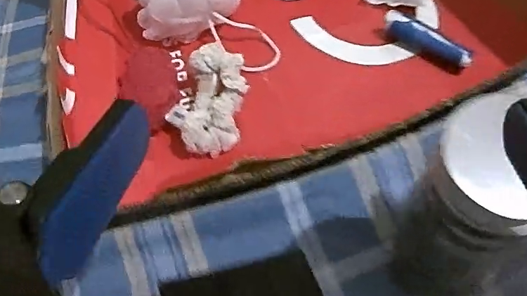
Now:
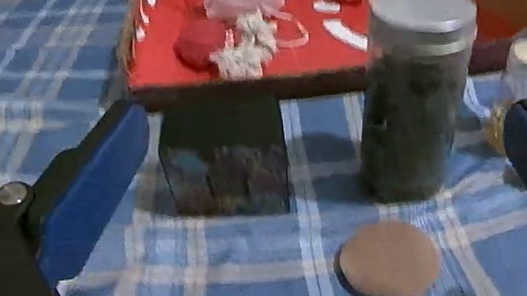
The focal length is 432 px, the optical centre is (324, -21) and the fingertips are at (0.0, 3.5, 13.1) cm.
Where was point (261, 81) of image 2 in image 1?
[246, 163]
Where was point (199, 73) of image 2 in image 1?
[157, 134]
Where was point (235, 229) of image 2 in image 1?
out of view
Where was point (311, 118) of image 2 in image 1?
[318, 200]
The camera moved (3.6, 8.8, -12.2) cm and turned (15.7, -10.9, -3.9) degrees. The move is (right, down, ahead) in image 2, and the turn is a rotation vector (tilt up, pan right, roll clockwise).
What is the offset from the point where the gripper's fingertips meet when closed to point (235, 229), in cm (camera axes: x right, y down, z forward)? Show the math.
Same point in image 1: out of view, so can't triangulate
Depth ≈ 21.6 cm
Right of the camera ≈ -5.2 cm
Down from the camera ≈ 14.4 cm
Offset = (right, down, depth) − fingertips = (-5.2, 14.4, 21.6) − (0.0, 3.5, 13.1) = (-5.2, 10.9, 8.5) cm
Is that point where the fingertips would close? no
